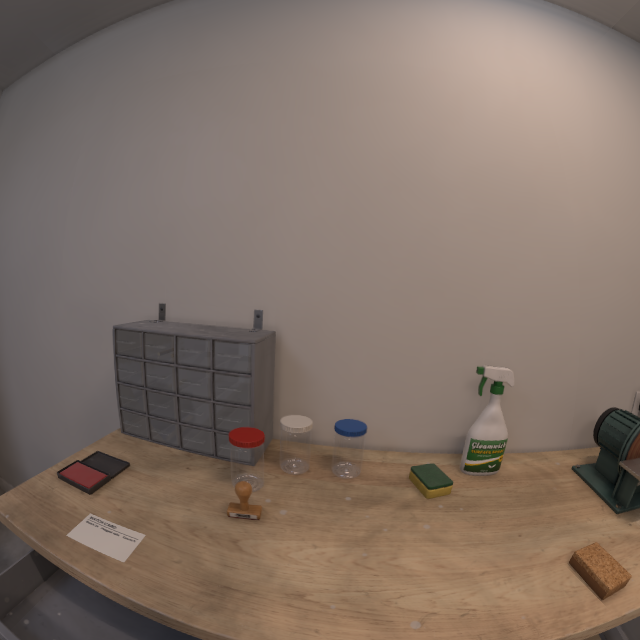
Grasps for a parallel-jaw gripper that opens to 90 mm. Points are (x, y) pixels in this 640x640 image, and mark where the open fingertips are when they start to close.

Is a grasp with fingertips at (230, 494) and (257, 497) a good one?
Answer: Yes

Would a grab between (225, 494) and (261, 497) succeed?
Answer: Yes

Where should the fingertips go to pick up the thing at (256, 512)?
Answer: [[232, 492], [257, 501]]

